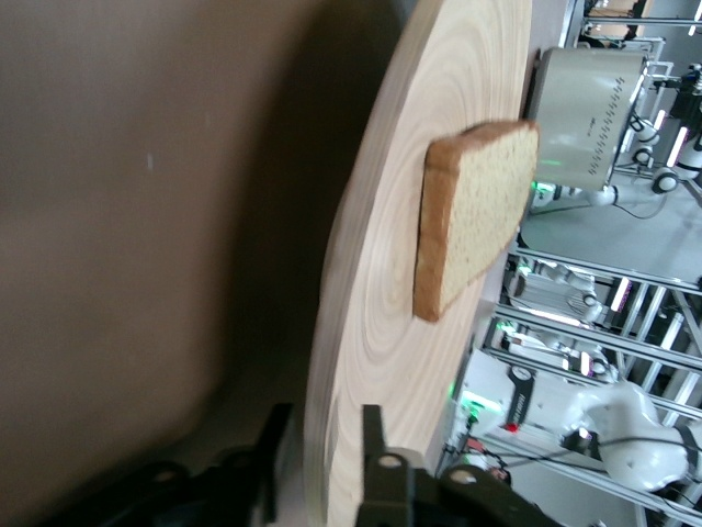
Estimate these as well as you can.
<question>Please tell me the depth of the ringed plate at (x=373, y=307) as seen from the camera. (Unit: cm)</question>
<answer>19.4 cm</answer>
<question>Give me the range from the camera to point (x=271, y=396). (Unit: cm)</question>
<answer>16.1 cm</answer>
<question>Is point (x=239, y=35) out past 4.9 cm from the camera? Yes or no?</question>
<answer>Yes</answer>
